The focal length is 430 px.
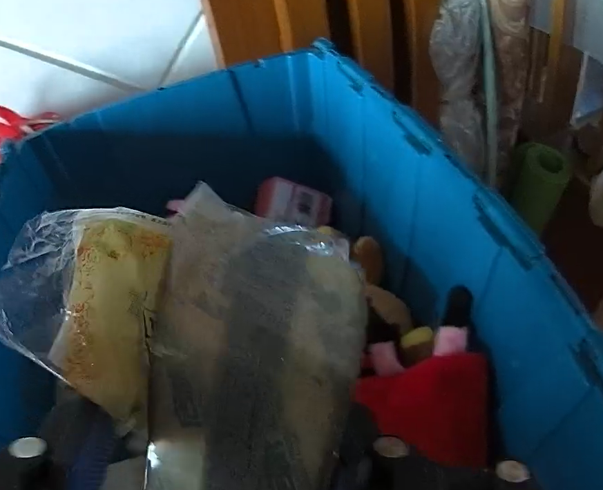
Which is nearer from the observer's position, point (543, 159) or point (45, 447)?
point (45, 447)

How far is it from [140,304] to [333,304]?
0.135 ft

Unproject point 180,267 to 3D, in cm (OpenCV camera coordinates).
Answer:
(-2.4, 0.5, 8.3)

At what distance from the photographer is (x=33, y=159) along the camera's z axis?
429 millimetres

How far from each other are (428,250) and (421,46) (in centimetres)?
68.4

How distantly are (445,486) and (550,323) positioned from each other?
17.8 cm

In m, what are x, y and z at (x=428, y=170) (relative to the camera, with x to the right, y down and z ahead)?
(0.098, -0.056, 0.312)

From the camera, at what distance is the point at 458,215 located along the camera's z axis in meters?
0.288

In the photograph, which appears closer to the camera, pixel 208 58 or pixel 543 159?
pixel 208 58

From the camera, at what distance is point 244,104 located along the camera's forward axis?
0.491m

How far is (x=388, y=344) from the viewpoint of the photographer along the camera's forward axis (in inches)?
12.32

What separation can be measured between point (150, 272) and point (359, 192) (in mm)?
388

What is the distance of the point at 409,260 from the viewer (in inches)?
14.91

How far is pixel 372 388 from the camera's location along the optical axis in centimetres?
28.5

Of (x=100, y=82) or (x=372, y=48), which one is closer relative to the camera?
(x=100, y=82)

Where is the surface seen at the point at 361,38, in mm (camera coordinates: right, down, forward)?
(135, -403, 769)

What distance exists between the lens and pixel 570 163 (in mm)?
1069

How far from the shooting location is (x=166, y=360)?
7.9cm

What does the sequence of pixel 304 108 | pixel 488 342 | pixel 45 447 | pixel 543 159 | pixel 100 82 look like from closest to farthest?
pixel 45 447
pixel 488 342
pixel 304 108
pixel 100 82
pixel 543 159

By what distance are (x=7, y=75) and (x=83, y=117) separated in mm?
390

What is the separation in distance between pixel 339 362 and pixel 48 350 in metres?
0.066

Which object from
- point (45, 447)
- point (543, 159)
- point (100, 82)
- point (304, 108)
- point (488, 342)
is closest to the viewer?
point (45, 447)

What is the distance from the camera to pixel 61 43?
64.2cm
